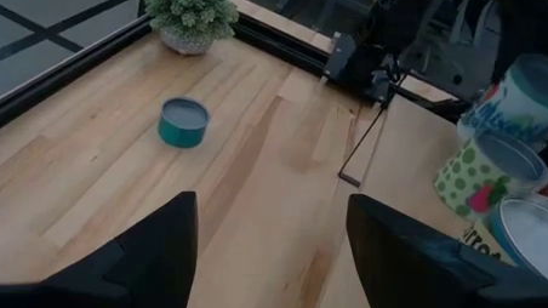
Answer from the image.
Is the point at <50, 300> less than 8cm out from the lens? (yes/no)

yes

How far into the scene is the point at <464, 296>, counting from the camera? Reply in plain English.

The point at <464, 296> sits about 6.4cm away.

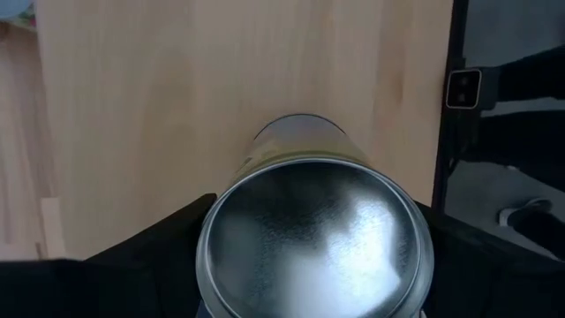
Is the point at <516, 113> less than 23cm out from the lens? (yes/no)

no

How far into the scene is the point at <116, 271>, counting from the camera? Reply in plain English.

The point at <116, 271> sits about 5.1cm away.

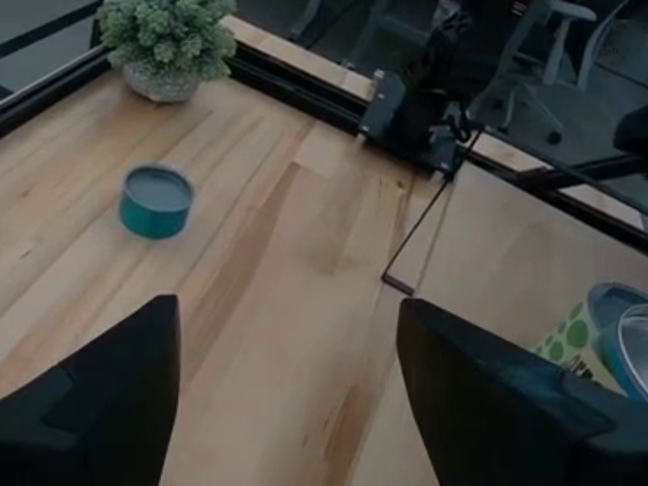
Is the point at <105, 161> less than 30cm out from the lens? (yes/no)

no

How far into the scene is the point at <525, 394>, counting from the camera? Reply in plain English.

The point at <525, 394> sits about 7.3cm away.

